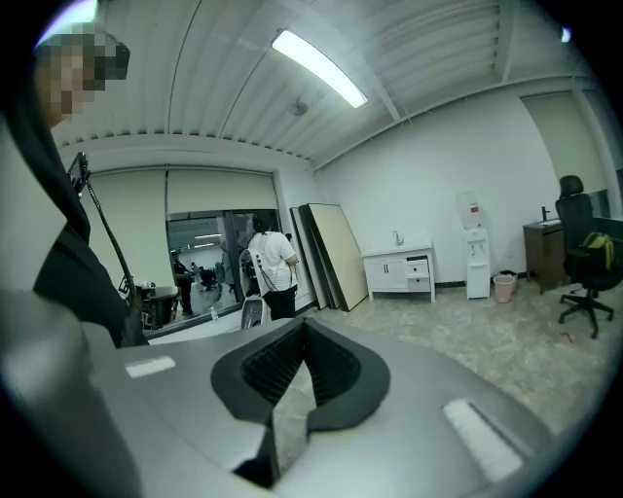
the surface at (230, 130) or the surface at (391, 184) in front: the surface at (230, 130)
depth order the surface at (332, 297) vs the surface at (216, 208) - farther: the surface at (332, 297)
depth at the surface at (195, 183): 5.8ft
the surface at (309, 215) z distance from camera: 8.1ft
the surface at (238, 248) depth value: 7.1ft
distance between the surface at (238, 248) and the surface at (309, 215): 4.1ft
